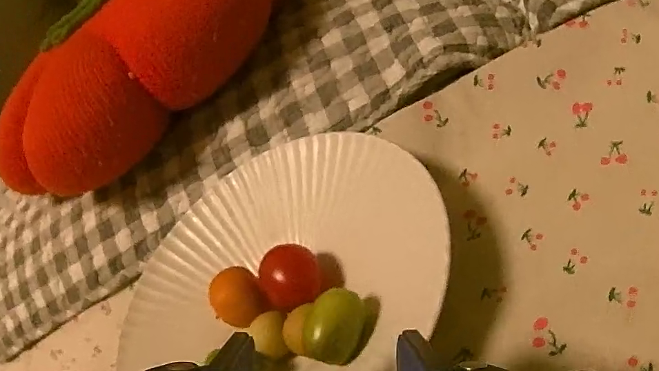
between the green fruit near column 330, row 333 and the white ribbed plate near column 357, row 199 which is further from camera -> the white ribbed plate
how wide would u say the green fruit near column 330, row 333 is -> about 1.0 in
